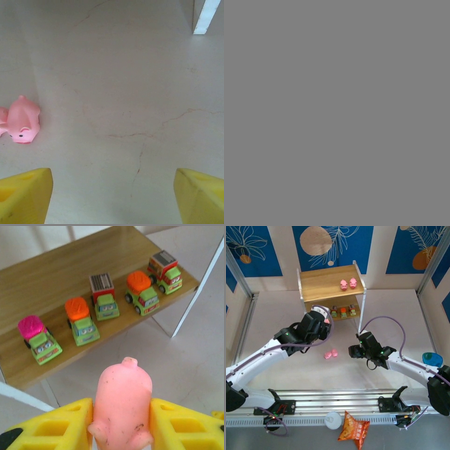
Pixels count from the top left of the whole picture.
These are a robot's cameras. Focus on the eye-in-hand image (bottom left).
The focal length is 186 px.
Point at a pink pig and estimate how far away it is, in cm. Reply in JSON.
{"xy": [122, 388], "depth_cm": 8.6}
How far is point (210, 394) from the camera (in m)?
0.357
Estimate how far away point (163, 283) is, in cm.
25.5
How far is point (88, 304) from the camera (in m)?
0.254
